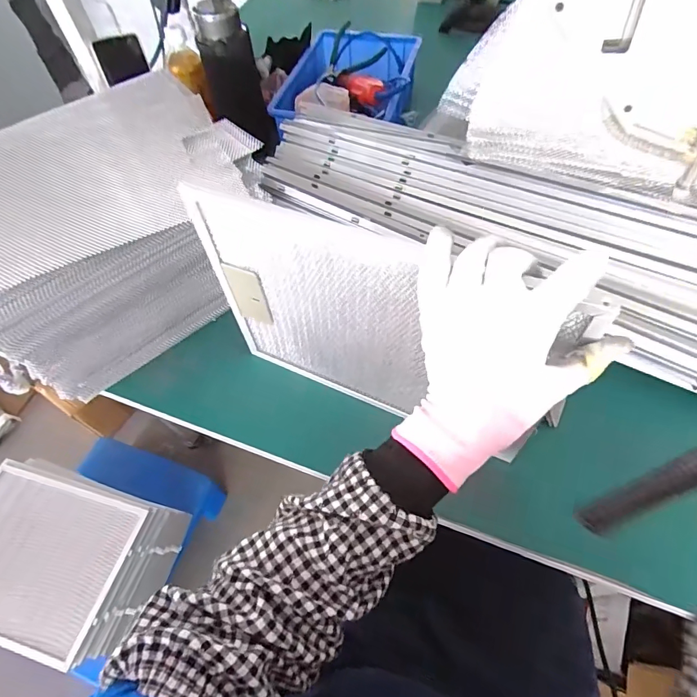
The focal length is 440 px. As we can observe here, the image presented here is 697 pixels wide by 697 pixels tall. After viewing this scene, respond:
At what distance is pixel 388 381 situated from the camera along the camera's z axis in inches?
19.21

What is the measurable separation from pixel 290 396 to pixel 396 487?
1.535 ft

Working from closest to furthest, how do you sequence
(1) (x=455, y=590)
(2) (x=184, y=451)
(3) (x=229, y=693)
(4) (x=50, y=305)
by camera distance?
(3) (x=229, y=693), (4) (x=50, y=305), (1) (x=455, y=590), (2) (x=184, y=451)

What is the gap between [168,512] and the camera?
95.1 centimetres

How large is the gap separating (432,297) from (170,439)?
133.9 cm

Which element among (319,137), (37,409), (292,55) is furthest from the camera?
(37,409)

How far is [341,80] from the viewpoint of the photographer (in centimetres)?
81.0

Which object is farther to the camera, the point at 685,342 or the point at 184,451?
the point at 184,451

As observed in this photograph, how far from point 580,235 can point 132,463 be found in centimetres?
122.8

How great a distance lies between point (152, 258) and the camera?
50.4 centimetres

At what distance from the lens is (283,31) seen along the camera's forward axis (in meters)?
1.116

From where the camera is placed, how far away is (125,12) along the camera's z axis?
5.148 feet

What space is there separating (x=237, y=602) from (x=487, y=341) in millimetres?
245

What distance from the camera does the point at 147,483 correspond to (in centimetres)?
124.9

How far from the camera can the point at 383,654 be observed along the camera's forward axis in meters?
0.547

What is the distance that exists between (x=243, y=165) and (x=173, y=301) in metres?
0.198

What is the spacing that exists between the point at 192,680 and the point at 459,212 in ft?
1.802

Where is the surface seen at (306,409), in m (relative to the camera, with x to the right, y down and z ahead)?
(-0.074, 0.107, 0.776)

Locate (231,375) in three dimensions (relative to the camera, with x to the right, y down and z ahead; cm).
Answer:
(-18.6, 4.2, 69.8)

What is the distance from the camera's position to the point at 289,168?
0.618 m

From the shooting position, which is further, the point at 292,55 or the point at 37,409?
the point at 37,409

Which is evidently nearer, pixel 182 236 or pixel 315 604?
pixel 315 604

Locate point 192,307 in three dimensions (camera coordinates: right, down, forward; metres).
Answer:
(-0.210, -0.056, 0.592)
